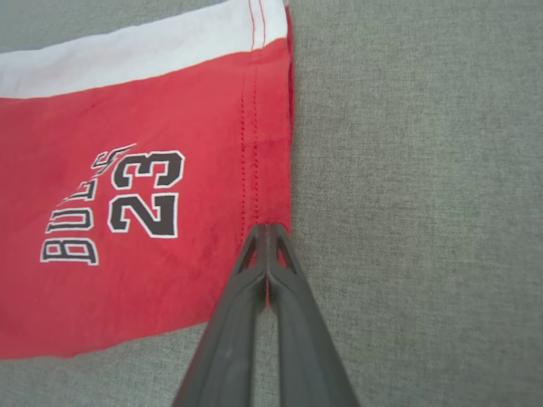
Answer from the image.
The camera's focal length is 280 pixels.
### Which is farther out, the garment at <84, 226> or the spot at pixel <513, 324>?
Measured from the camera, the farther of the garment at <84, 226> and the spot at pixel <513, 324> is the garment at <84, 226>.

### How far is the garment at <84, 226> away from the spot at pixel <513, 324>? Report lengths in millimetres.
Measured in 3D, the distance from the garment at <84, 226> to the spot at pixel <513, 324> is 160 mm.

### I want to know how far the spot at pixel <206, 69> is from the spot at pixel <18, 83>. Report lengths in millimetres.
The direct distance between the spot at pixel <206, 69> and the spot at pixel <18, 83> works out to 117 mm.

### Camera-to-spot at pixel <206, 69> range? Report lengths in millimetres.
Relative to the camera, the spot at pixel <206, 69> sits at a depth of 128 mm.

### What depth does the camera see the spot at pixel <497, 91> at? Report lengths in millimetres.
From the lens, the spot at pixel <497, 91> is about 108 mm away.

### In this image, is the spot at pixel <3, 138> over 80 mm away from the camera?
Yep

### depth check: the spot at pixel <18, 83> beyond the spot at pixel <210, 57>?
Yep

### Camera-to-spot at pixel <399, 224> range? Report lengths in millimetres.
The camera sees the spot at pixel <399, 224> at a depth of 104 mm.

